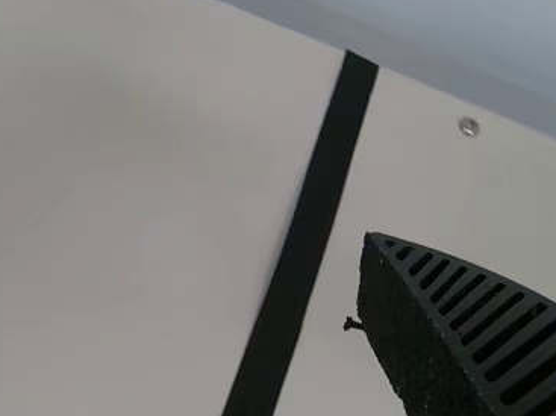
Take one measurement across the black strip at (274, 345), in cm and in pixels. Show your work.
Actual size ≈ 2.3 cm
Opposite edges: (250, 337), (293, 352)
Size in the image = √((293 − 250)² + (352 − 337)²) = 46 px
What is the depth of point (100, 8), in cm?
36.9
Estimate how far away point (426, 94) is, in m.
0.381
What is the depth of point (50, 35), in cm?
35.6
